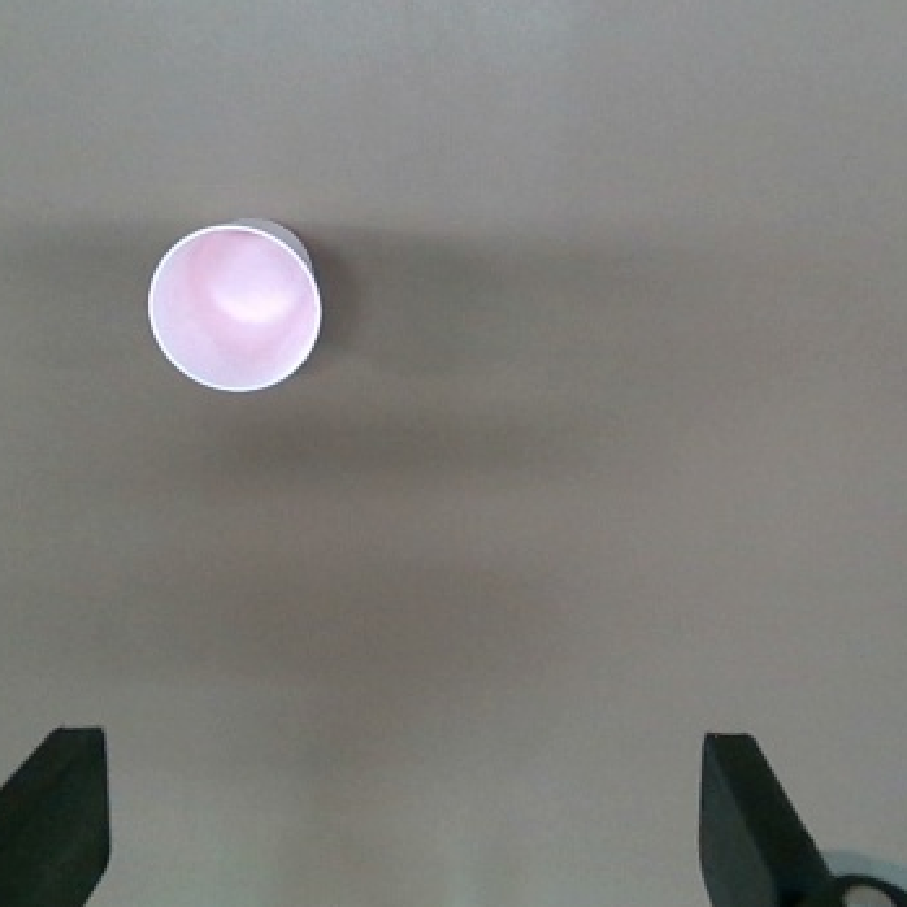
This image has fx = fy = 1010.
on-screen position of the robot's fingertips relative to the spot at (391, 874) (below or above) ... above
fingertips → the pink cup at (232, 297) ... 39 cm
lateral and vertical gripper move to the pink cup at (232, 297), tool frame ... 12 cm to the left / 7 cm up
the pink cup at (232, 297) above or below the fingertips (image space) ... above
